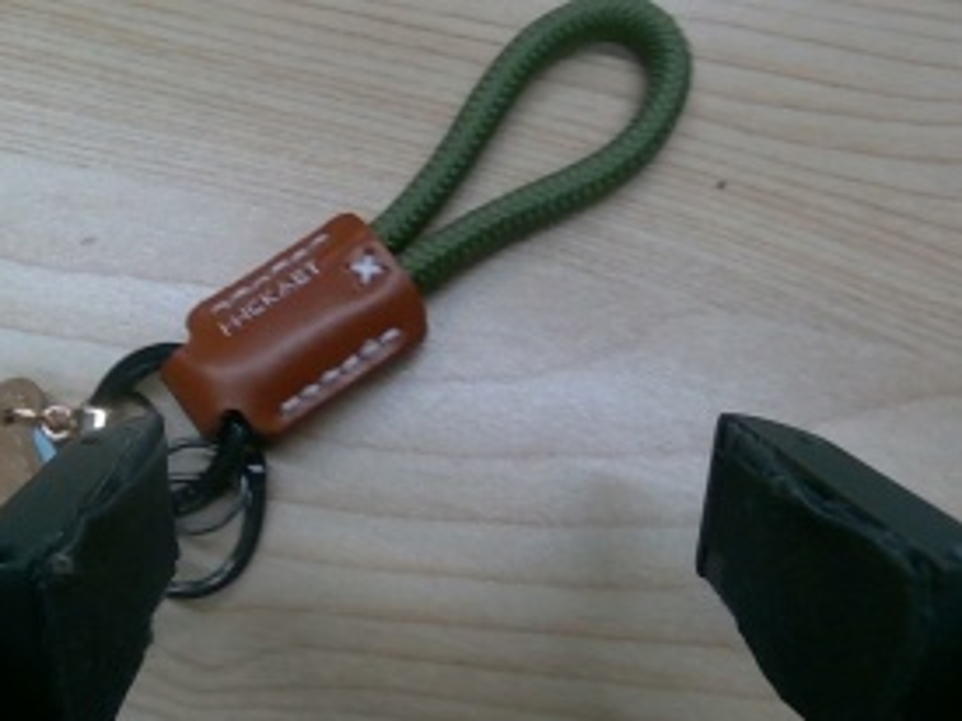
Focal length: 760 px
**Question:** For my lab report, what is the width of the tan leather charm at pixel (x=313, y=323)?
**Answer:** 23mm.

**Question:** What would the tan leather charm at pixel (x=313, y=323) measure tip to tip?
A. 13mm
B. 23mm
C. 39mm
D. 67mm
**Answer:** C

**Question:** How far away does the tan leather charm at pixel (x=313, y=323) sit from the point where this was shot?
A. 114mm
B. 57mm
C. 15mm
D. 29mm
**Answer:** A

